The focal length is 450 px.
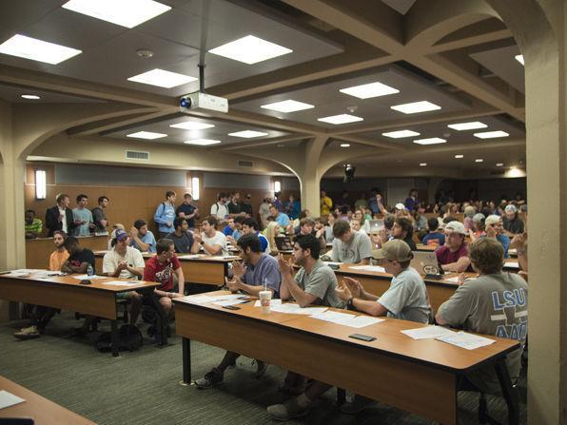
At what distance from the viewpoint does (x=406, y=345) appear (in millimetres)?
2553

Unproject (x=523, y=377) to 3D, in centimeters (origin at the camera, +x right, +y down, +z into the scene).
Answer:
(214, 148, 398)

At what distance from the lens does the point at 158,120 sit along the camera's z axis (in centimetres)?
805

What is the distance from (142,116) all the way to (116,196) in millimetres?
4742

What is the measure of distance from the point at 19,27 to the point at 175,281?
10.7ft

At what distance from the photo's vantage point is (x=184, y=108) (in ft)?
17.9

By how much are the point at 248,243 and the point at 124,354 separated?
2.06 meters

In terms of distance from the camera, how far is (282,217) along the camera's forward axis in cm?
1037

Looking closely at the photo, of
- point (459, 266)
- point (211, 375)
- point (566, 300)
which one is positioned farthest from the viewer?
point (459, 266)

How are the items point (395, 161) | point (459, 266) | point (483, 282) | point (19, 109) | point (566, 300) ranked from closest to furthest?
point (566, 300), point (483, 282), point (459, 266), point (19, 109), point (395, 161)

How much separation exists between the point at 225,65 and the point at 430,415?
13.3ft

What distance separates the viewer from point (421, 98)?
6.69 metres

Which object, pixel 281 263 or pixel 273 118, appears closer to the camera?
pixel 281 263

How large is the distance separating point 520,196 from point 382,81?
18401 millimetres

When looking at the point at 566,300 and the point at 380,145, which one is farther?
the point at 380,145

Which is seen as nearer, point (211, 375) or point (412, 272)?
point (412, 272)

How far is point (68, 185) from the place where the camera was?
10.6 metres

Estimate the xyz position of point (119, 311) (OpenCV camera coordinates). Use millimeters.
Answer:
(-2487, 1500, 6734)

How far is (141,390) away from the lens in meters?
3.92

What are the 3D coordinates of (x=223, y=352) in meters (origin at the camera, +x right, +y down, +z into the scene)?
(-0.66, 1.53, 4.86)

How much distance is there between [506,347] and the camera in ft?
8.16

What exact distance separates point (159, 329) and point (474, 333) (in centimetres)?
365

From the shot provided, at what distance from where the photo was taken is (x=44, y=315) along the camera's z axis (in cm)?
604
